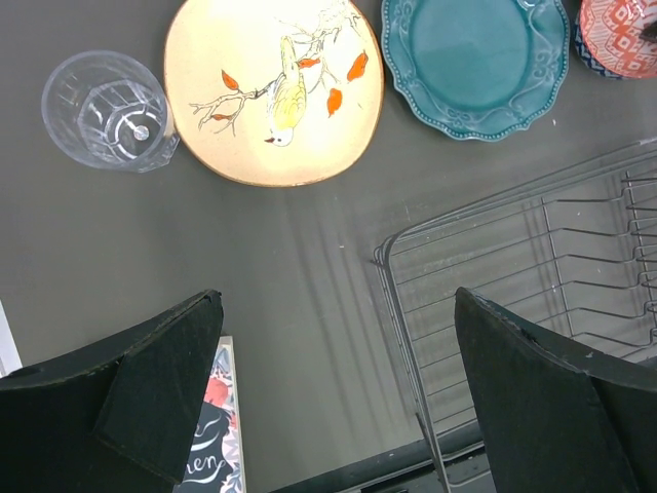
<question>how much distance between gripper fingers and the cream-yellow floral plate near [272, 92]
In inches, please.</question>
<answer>11.5 inches</answer>
